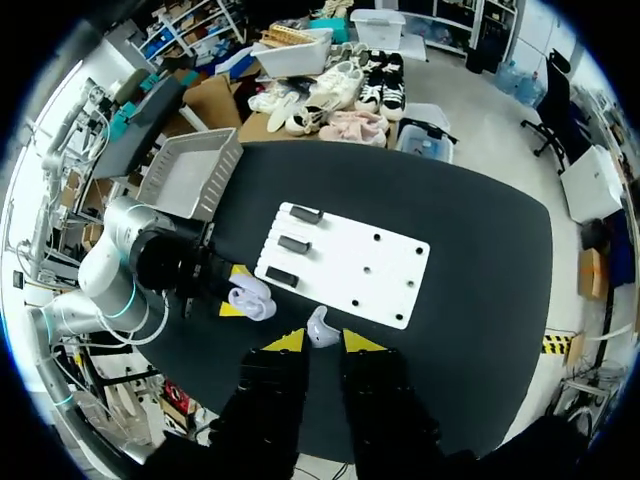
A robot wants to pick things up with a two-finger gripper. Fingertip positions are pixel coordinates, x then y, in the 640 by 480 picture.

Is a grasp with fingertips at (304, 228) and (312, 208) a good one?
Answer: Yes

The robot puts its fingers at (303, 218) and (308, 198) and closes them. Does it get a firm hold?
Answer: No

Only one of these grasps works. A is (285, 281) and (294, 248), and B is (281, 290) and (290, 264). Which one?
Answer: B

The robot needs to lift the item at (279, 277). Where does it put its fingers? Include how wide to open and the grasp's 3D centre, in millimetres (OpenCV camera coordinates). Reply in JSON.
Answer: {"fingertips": [[282, 288], [289, 267]], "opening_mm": 41, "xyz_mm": [-70, 48, 375]}

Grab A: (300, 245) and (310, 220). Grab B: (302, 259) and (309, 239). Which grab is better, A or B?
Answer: B

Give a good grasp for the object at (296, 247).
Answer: [[293, 258], [301, 236]]

